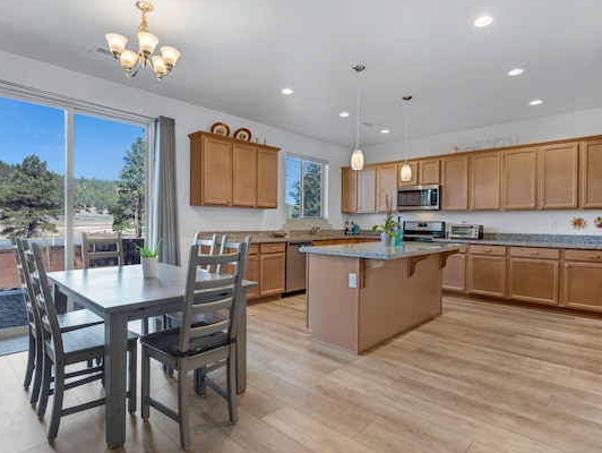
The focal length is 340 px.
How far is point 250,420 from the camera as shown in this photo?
2113mm

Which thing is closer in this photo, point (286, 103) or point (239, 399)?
point (239, 399)

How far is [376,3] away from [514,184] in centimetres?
406

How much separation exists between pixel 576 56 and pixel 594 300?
3083 mm

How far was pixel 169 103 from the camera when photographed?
463cm

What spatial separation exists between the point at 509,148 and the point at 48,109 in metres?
6.34

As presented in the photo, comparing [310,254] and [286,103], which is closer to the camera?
[310,254]

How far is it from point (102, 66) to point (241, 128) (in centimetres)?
219

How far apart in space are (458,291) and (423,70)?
3591 mm

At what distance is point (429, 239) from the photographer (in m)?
6.27

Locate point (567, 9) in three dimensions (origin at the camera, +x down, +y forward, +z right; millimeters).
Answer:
(-1670, 2654, 2049)

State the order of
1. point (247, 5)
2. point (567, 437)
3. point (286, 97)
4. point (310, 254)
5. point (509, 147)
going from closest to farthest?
point (567, 437)
point (247, 5)
point (310, 254)
point (286, 97)
point (509, 147)

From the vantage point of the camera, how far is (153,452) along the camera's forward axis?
5.93 feet

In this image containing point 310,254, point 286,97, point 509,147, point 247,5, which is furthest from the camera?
point 509,147

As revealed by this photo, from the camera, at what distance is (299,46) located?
3.22 meters

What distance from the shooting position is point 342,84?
13.5 feet

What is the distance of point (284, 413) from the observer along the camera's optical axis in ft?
7.22

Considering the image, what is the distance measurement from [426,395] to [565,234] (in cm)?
435

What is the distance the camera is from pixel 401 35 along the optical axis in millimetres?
3003

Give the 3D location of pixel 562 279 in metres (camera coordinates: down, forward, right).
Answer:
(0.72, 4.76, 3.60)

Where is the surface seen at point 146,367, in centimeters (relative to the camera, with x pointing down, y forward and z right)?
(88, 211, -97)

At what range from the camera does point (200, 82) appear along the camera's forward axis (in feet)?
13.3
